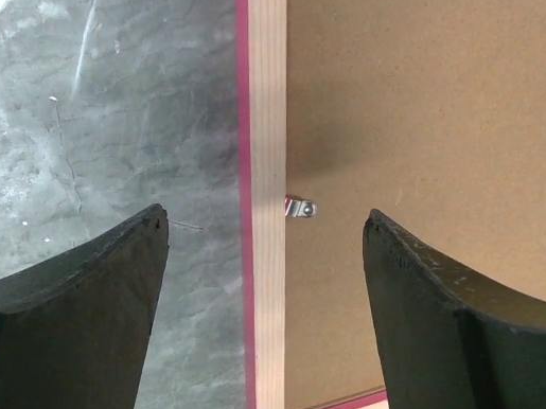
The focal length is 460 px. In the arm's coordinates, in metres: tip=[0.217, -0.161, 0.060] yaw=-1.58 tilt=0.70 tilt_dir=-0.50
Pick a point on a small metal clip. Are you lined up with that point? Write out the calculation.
Small metal clip: pixel (301, 209)
Going straight down, the gripper lands at: (225, 170)
Error right in the picture ≈ 0.035 m
Error up in the picture ≈ -0.022 m
Picture right, in the arm's axes = (cos(yaw), sin(yaw)) = (cos(-1.58), sin(-1.58)) = (-0.009, -1.000)
Picture up, in the arm's axes = (-sin(yaw), cos(yaw)) = (1.000, -0.009)
Move = error right · picture right + error up · picture up = 0.035 · (-0.009, -1.000) + (-0.022) · (1.000, -0.009) = (-0.022, -0.035) m
Goal = tip + move = (0.217, -0.161) + (-0.022, -0.035) = (0.195, -0.196) m
Length of the move = √((-0.022)² + (-0.035)²) = 0.041 m
Lined up (within 0.02 m)? 0.041 ≥ 0.02, so no
